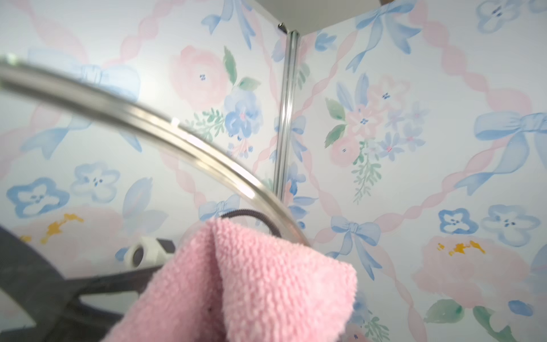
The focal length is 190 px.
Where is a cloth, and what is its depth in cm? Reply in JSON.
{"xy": [251, 281], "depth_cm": 5.9}
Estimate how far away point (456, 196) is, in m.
0.430
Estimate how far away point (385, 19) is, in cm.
50.5
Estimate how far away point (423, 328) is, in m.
0.483
